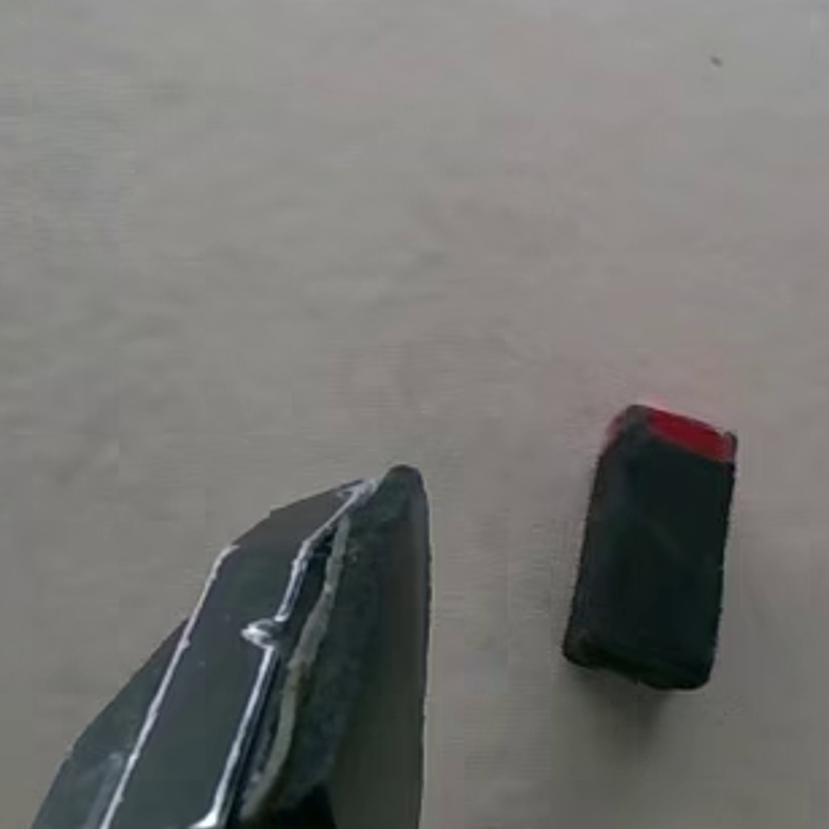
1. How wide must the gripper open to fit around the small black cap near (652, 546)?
The width across the small black cap near (652, 546) works out to 16 mm.
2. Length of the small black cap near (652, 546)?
The real-world length of the small black cap near (652, 546) comes to approximately 32 mm.
